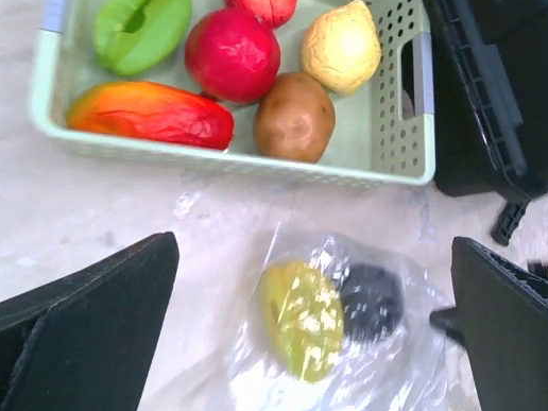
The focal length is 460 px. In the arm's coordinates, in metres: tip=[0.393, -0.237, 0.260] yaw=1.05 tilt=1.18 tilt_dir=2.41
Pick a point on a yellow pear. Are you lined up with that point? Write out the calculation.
Yellow pear: pixel (342, 47)
Spot straight below the gripper: (184, 278)
Error right in the picture: about 0.102 m
Error up in the picture: about 0.194 m
Picture right, in the arm's axes = (cos(yaw), sin(yaw)) = (cos(1.05), sin(1.05)) = (0.498, 0.867)
Picture up, in the arm's axes = (-sin(yaw), cos(yaw)) = (-0.867, 0.498)
Move = error right * picture right + error up * picture up = 0.102 * (0.498, 0.867) + 0.194 * (-0.867, 0.498) = (-0.117, 0.185) m
Goal = tip + move = (0.393, -0.237) + (-0.117, 0.185) = (0.276, -0.052) m
Length of the move = sqrt((-0.117)^2 + 0.185^2) = 0.219 m
Lined up (within 0.02 m)? 0.219 >= 0.02, so no
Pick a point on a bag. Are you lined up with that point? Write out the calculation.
Bag: pixel (346, 379)
Spot straight below the gripper: (184, 278)
Error right in the picture: about 0.149 m
Error up in the picture: about -0.083 m
Picture right, in the arm's axes = (cos(yaw), sin(yaw)) = (cos(1.05), sin(1.05)) = (0.498, 0.867)
Picture up, in the arm's axes = (-sin(yaw), cos(yaw)) = (-0.867, 0.498)
Move = error right * picture right + error up * picture up = 0.149 * (0.498, 0.867) + (-0.083) * (-0.867, 0.498) = (0.146, 0.088) m
Goal = tip + move = (0.393, -0.237) + (0.146, 0.088) = (0.539, -0.149) m
Length of the move = sqrt(0.146^2 + 0.088^2) = 0.170 m
Lined up (within 0.02 m)? 0.170 >= 0.02, so no
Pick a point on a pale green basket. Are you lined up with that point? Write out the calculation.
Pale green basket: pixel (399, 140)
Spot straight below the gripper: (184, 278)
Error right in the picture: about 0.171 m
Error up in the picture: about 0.127 m
Picture right, in the arm's axes = (cos(yaw), sin(yaw)) = (cos(1.05), sin(1.05)) = (0.498, 0.867)
Picture up, in the arm's axes = (-sin(yaw), cos(yaw)) = (-0.867, 0.498)
Move = error right * picture right + error up * picture up = 0.171 * (0.498, 0.867) + 0.127 * (-0.867, 0.498) = (-0.025, 0.212) m
Goal = tip + move = (0.393, -0.237) + (-0.025, 0.212) = (0.368, -0.025) m
Length of the move = sqrt((-0.025)^2 + 0.212^2) = 0.213 m
Lined up (within 0.02 m)? 0.213 >= 0.02, so no
